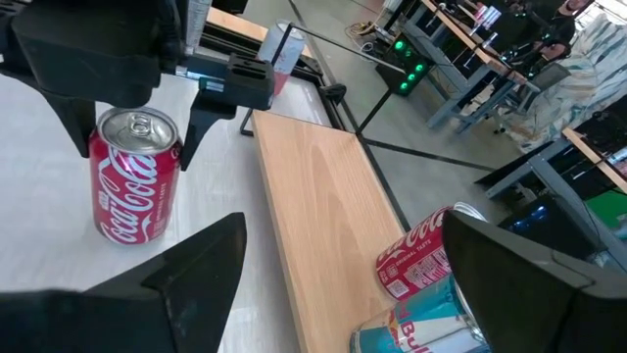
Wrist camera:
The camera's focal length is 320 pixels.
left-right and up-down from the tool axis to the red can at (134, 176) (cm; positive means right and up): (-14.3, -2.6)
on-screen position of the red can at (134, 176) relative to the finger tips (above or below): above
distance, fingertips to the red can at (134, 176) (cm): 19.0
